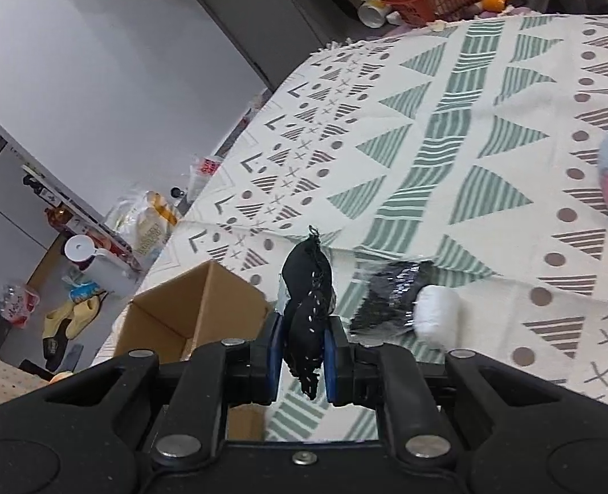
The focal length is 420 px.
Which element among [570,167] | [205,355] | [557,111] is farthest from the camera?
[557,111]

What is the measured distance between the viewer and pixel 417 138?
1.570ft

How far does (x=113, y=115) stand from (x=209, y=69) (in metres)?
0.46

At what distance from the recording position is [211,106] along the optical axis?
1.65 metres

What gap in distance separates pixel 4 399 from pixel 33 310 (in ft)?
5.63

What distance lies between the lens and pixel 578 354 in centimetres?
24.6

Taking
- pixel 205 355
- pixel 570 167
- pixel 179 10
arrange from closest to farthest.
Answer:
pixel 205 355 → pixel 570 167 → pixel 179 10

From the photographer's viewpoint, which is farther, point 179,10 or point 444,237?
point 179,10

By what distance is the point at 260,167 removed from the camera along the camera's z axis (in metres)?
0.65

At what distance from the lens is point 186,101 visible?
157.6 centimetres

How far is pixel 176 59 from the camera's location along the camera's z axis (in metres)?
1.51

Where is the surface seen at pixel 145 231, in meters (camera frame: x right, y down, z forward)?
(-0.534, -0.047, 1.364)

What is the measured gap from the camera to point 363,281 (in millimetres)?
406

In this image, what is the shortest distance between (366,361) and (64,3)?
5.331ft

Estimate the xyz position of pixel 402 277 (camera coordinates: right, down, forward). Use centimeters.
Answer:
(8.1, 2.5, 34.3)

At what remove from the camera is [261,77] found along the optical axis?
5.879 ft

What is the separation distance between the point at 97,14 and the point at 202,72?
1.652 ft

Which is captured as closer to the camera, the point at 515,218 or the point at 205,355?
the point at 205,355

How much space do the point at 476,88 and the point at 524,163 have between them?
15.6 centimetres

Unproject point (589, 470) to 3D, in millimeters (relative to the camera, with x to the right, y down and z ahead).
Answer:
(41, 33, 45)

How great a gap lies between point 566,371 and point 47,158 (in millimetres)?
1528

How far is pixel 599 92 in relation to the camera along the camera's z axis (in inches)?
13.41

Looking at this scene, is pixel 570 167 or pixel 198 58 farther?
pixel 198 58
